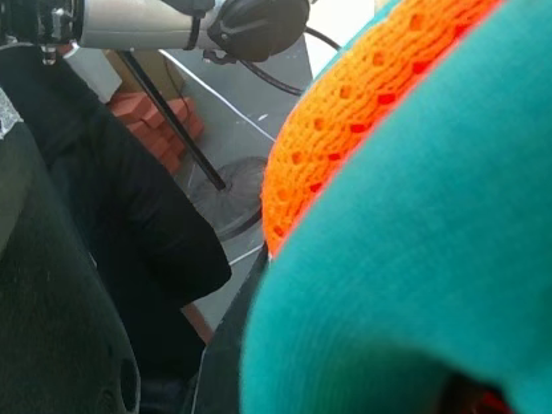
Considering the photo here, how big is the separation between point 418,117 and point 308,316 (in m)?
0.024

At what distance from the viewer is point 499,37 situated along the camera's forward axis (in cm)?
5.1

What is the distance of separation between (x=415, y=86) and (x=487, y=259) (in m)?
0.020

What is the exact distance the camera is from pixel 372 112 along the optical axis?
0.206 ft

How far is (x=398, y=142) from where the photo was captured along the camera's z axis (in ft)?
0.178

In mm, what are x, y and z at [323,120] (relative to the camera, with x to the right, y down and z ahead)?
(6, -11, 66)

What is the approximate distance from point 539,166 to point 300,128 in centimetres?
2.9

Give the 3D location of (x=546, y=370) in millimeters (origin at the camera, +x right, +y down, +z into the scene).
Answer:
(31, 19, 60)

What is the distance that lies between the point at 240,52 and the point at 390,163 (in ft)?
1.047

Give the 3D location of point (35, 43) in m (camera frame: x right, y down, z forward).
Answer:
(-0.141, -0.096, 0.302)

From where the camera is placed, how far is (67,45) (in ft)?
1.062

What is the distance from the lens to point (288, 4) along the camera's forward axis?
335mm

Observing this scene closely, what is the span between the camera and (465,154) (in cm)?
5.3

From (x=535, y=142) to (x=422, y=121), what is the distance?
0.011 m

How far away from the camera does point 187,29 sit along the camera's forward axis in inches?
13.13

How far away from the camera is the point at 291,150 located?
2.72 inches

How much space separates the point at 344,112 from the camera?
64mm
